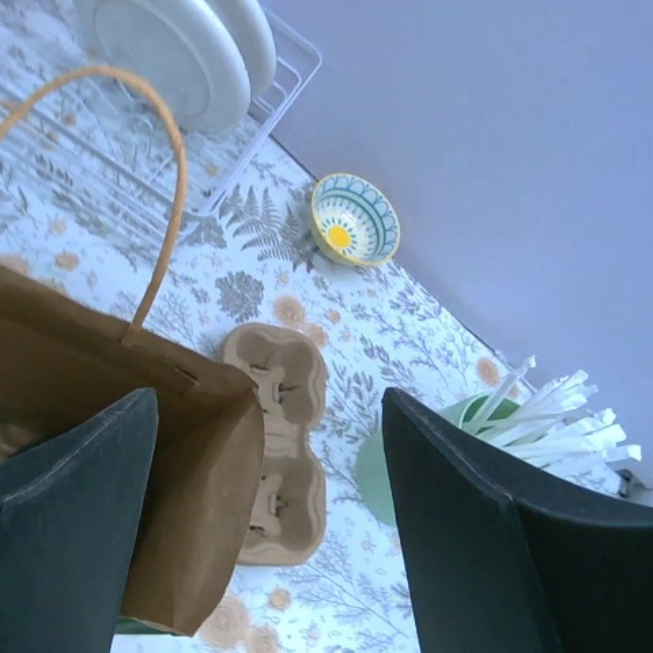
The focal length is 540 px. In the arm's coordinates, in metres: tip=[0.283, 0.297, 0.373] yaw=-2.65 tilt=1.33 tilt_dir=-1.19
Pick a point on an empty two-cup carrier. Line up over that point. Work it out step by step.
Empty two-cup carrier: pixel (279, 436)
Where the gripper would land: (101, 520)
Error right in the picture ≈ 0.136 m
Error up in the picture ≈ 0.072 m
Picture right, in the arm's axes = (cos(yaw), sin(yaw)) = (cos(-2.65), sin(-2.65)) = (-0.882, -0.472)
Picture up, in the arm's axes = (-sin(yaw), cos(yaw)) = (0.472, -0.882)
Move = error right × picture right + error up × picture up = 0.136 × (-0.882, -0.472) + 0.072 × (0.472, -0.882) = (-0.086, -0.128) m
Target = tip + move = (0.283, 0.297) + (-0.086, -0.128) = (0.197, 0.169) m
Distance to move = √((-0.086)² + (-0.128)²) = 0.154 m
Lined up to begin with (within 0.02 m)? 0.154 ≥ 0.02, so no
